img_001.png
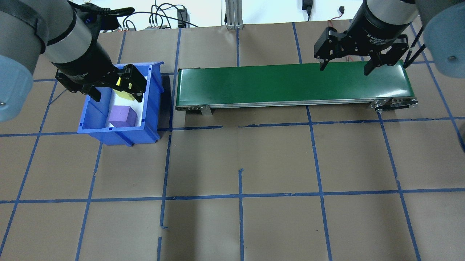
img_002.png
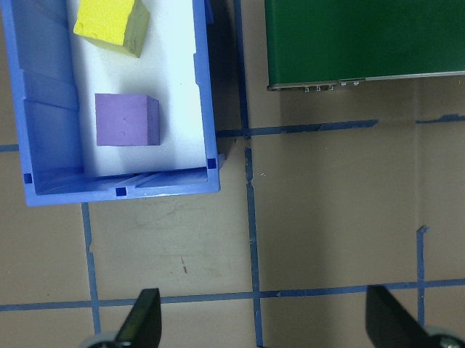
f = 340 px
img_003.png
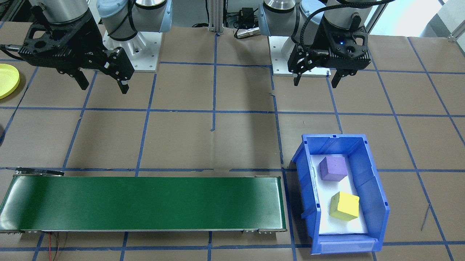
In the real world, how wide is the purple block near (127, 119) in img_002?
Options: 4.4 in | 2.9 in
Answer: 2.9 in
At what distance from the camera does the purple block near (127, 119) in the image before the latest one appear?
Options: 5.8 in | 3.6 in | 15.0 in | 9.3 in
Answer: 15.0 in
